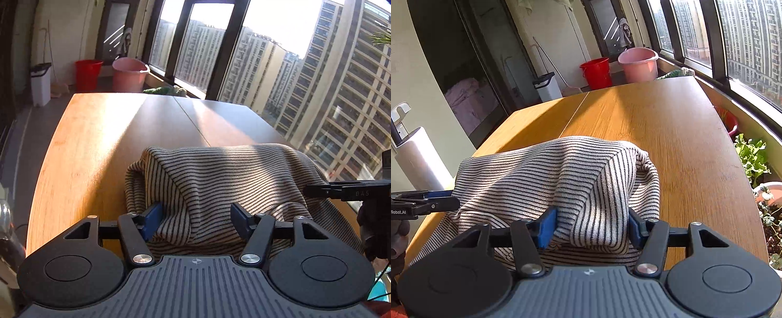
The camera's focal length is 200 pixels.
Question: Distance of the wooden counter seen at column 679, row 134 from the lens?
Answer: About 243 millimetres

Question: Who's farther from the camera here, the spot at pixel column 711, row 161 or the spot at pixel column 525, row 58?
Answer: The spot at pixel column 525, row 58

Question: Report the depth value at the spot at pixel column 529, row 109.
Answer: About 564 millimetres

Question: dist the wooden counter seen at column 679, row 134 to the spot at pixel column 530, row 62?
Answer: About 2419 millimetres

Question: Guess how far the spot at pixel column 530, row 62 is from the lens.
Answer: About 2193 millimetres

